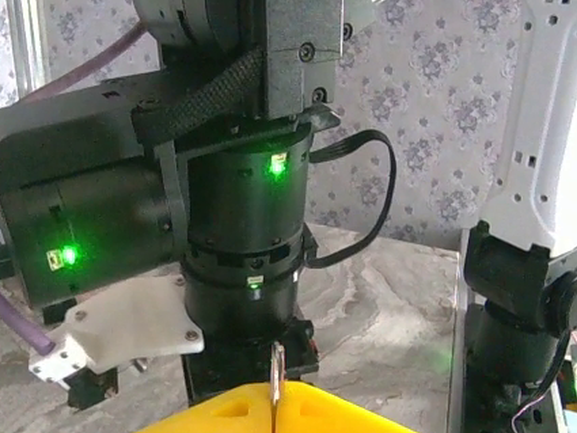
### Estimate how far from the lens point <265, 368> is. Tell me briefly.
The depth is 247mm.

### Let me know the depth of point <531, 37>. Tell me briefly.
Maybe 341mm.

### Find the distance between point <226, 306> and the camera. Tell me briefly.
It's 237mm away.

### Camera-to-point <395, 34> range? Tell me briefly.
711mm, roughly.

### What distance is there between point <270, 239> and point <54, 296>? Tell me briefly.
Roughly 87mm.

